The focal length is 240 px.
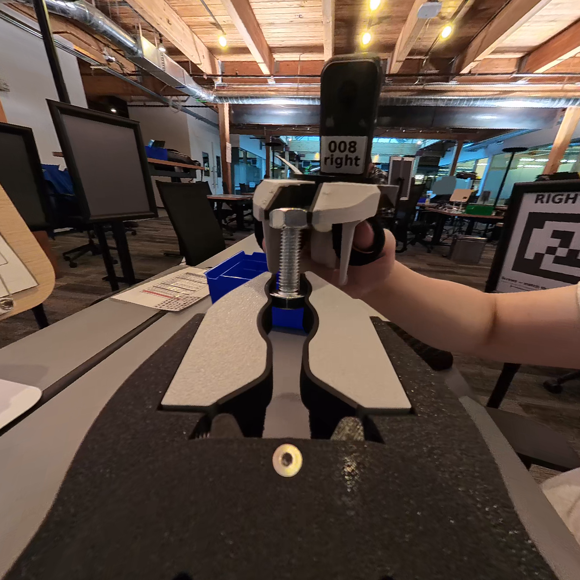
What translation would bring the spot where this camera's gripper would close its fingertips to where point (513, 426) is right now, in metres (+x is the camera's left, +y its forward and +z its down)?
(-0.411, 0.301, 0.257)

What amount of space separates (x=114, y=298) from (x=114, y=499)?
0.671m

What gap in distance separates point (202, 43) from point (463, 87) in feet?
15.959

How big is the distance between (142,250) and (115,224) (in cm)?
317.5

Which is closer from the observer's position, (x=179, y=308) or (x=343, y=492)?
(x=343, y=492)

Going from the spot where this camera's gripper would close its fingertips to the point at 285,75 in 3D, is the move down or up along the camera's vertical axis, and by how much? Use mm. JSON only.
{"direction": "up", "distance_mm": 4159}

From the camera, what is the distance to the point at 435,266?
3.568 meters

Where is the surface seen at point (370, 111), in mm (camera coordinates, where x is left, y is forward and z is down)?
(-61, 186, -137)

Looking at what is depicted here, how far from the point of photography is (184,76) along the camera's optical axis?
4489 mm

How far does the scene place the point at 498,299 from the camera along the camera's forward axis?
32.1cm

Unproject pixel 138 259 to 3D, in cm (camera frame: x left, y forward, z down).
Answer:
(199.3, 320.8, -40.8)

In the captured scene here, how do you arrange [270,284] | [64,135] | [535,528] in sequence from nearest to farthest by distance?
[270,284] → [535,528] → [64,135]

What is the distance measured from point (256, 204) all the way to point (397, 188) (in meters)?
0.097

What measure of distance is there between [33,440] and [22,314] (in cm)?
232.8

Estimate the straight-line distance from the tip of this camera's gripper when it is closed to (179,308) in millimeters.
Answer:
486

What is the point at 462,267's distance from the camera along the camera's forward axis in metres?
3.641

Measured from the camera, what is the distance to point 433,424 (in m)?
0.060

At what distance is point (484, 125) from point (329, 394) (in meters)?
7.098

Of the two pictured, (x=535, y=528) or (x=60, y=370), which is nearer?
(x=535, y=528)

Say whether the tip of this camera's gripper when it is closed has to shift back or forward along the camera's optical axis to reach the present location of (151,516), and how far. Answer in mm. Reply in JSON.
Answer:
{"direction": "back", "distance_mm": 103}

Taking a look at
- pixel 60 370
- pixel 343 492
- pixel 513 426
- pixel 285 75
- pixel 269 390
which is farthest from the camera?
pixel 285 75

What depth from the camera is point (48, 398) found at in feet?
1.039

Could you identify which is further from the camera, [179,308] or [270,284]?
[179,308]

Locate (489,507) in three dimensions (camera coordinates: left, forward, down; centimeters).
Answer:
(-3.8, 4.7, 4.2)

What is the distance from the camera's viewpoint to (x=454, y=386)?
1.242 feet

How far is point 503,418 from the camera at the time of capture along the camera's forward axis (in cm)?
46.0

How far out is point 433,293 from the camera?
0.954ft
